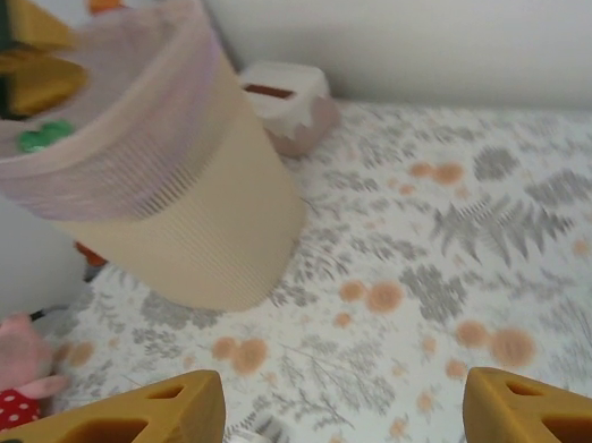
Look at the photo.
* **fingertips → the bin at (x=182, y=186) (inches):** 14.5
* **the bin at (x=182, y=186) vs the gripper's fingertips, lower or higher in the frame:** higher
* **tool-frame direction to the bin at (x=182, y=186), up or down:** down
